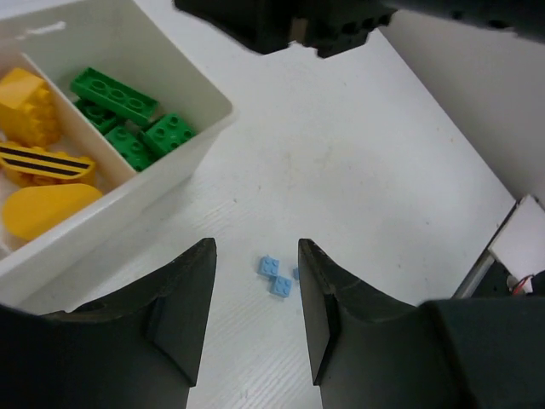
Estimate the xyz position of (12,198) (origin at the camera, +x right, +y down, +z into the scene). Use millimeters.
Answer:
(-175, -8, 220)

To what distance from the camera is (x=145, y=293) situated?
0.085 m

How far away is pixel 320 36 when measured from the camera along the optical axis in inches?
5.27

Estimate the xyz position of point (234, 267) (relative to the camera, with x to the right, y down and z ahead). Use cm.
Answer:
(-3.7, 5.3, 30.6)

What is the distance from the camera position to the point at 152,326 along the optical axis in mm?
72

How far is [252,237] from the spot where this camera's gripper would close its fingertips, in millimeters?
177

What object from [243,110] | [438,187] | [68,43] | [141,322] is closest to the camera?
[141,322]

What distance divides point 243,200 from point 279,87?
6.85 inches

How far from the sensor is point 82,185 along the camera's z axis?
242 millimetres

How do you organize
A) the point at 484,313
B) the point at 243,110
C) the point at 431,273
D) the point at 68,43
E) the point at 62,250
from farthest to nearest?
the point at 431,273, the point at 243,110, the point at 68,43, the point at 62,250, the point at 484,313

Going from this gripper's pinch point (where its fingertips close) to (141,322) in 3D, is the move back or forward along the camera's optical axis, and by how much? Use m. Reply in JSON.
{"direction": "back", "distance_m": 0.082}

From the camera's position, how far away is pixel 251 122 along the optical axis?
381mm

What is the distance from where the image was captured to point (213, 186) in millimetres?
330

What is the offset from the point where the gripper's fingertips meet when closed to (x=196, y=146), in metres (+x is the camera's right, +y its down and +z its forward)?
(-0.048, -0.059, 0.082)

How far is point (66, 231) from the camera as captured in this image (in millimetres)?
176

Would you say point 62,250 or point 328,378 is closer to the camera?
point 328,378

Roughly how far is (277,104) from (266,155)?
0.079 metres

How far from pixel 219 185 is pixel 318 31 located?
0.219 meters

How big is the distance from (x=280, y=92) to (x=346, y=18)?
0.292 m

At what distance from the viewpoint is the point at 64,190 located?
23.5cm

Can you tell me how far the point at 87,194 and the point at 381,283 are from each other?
0.302 m

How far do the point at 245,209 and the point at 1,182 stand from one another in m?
0.198

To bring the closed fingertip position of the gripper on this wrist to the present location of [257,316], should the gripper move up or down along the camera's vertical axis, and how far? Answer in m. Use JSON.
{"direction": "down", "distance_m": 0.080}

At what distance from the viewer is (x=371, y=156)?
44.5 centimetres

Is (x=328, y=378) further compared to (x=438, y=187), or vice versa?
(x=438, y=187)

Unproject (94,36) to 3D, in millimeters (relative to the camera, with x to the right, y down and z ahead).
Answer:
(-145, -139, 265)

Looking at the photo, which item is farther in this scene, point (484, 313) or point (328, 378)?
point (328, 378)
